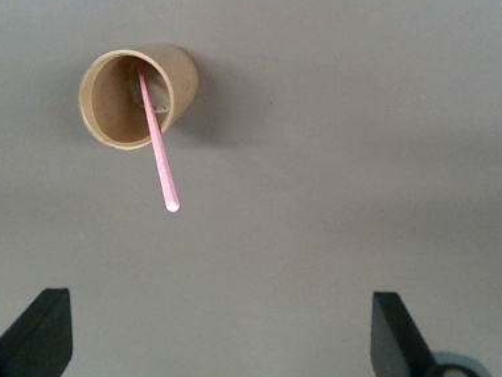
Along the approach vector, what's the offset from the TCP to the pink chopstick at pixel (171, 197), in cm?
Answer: Approximately 20.7 centimeters.
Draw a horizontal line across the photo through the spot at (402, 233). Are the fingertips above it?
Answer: No.
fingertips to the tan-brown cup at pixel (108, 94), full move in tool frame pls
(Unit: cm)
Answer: 12.4 centimeters left, 4.5 centimeters up and 30.8 centimeters forward.
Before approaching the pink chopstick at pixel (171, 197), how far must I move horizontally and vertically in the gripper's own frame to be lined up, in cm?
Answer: It's 5.2 centimeters left and 2.3 centimeters down.
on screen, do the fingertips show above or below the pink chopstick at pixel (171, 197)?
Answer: The fingertips appear below the pink chopstick at pixel (171, 197) in the picture.
